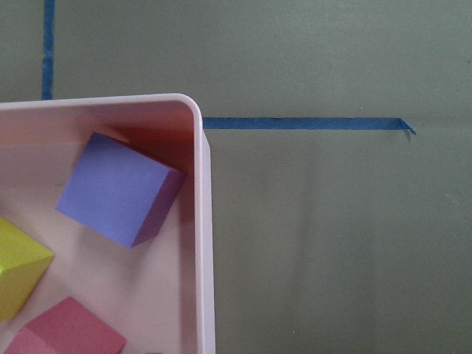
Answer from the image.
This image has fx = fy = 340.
The purple block at pixel (x=120, y=192) is roughly 79 mm across.
A string stretched from the purple block at pixel (x=120, y=192) to the yellow block at pixel (x=25, y=258) would measure 106 mm.
The camera sees the yellow block at pixel (x=25, y=258) at a depth of 266 mm.
